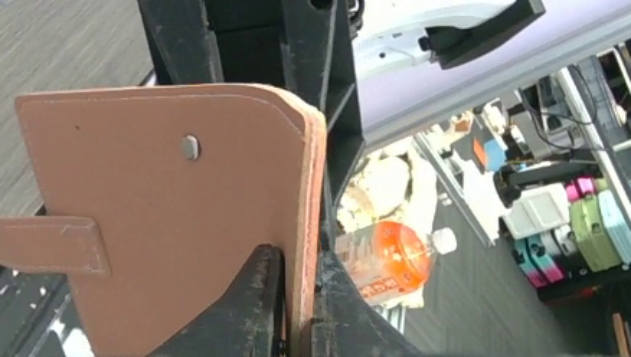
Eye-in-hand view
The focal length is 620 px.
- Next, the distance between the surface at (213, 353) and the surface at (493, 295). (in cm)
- Around 429.4cm, point to point.
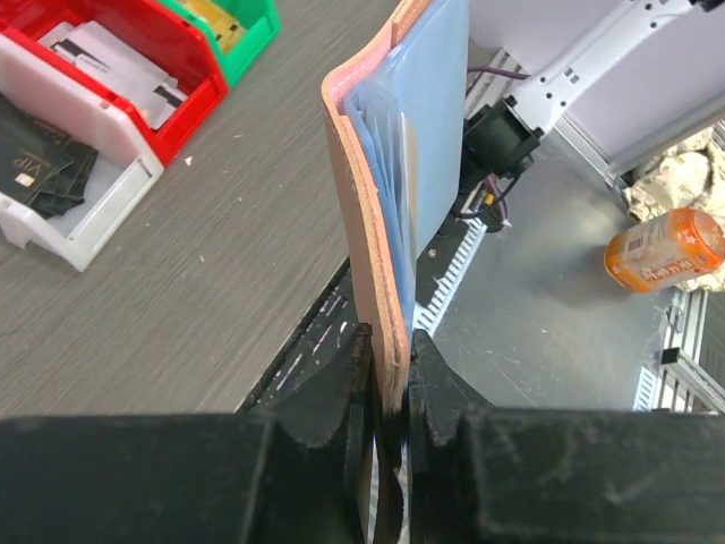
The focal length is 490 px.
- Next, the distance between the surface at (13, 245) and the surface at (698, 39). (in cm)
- Around 85.1cm, point to point.
